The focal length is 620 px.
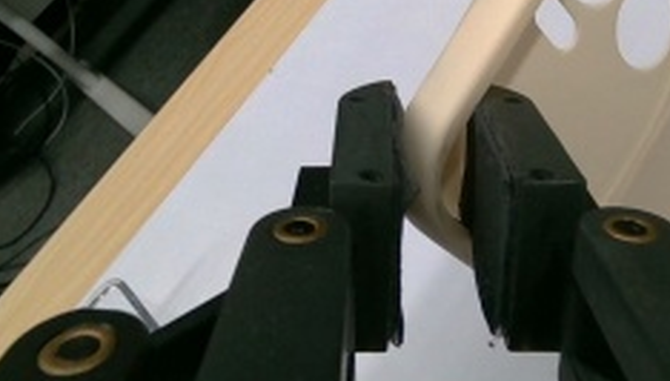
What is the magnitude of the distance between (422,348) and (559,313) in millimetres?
214

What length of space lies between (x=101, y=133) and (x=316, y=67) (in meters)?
1.334

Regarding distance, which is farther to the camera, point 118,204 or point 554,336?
point 118,204

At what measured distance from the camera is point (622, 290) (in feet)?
0.200

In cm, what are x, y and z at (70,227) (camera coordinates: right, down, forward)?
(-19.4, 2.6, 48.2)

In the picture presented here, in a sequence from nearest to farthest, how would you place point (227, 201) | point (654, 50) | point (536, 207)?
point (536, 207), point (654, 50), point (227, 201)

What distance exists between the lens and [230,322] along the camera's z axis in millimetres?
63

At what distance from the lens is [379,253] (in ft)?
0.274

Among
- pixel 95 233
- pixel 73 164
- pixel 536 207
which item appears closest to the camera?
pixel 536 207

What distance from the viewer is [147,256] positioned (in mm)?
401

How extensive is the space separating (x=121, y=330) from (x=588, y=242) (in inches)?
2.02

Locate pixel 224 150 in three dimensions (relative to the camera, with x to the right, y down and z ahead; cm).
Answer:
(-7.1, -2.7, 41.4)

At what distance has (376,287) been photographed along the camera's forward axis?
8.5cm

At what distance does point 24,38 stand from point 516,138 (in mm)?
1698

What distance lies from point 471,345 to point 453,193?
195 millimetres

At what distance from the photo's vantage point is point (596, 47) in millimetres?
110

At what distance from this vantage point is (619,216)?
73 millimetres

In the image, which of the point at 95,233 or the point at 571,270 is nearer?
the point at 571,270

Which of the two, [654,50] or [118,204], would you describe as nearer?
[654,50]

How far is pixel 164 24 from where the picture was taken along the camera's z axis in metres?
1.732

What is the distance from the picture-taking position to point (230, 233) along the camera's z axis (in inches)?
14.86

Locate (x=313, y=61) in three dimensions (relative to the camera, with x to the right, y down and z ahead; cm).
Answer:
(-1.4, -8.6, 41.3)
